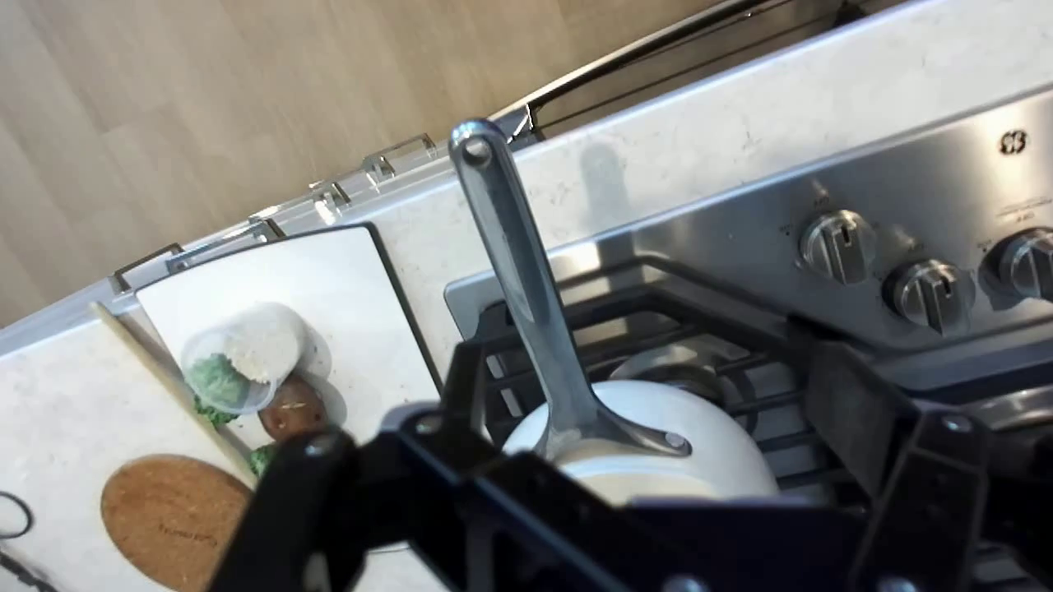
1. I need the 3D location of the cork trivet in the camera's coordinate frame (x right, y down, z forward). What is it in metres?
(-0.339, 0.191, 0.573)
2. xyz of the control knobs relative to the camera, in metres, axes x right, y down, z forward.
(0.194, -0.033, 0.381)
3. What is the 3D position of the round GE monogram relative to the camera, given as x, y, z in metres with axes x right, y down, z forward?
(0.286, -0.093, 0.359)
